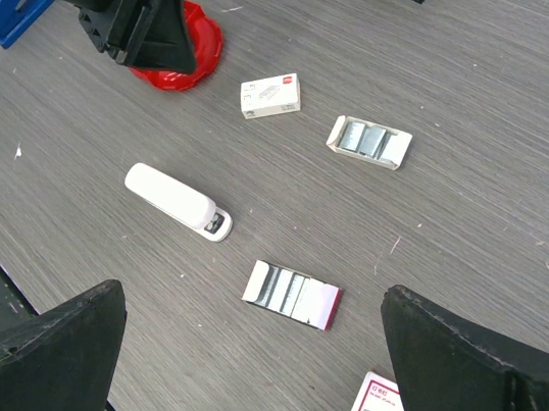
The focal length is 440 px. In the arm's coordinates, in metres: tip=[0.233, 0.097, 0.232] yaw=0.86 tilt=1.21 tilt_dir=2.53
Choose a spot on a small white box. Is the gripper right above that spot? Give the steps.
Small white box: pixel (267, 95)
Spot straight below the gripper: (326, 348)
Gap right in the picture ≈ -0.040 m
Gap up in the picture ≈ 0.229 m
Picture right, in the arm's axes = (cos(yaw), sin(yaw)) = (cos(0.86), sin(0.86)) = (0.652, 0.758)
Picture up, in the arm's axes = (-sin(yaw), cos(yaw)) = (-0.758, 0.652)
Move = gap right * picture right + gap up * picture up = -0.040 * (0.652, 0.758) + 0.229 * (-0.758, 0.652) = (-0.200, 0.119) m
Target = tip + move = (0.233, 0.097) + (-0.200, 0.119) = (0.033, 0.216) m
Length of the move = sqrt((-0.200)^2 + 0.119^2) = 0.233 m
Lined up (within 0.02 m)? 0.233 >= 0.02, so no
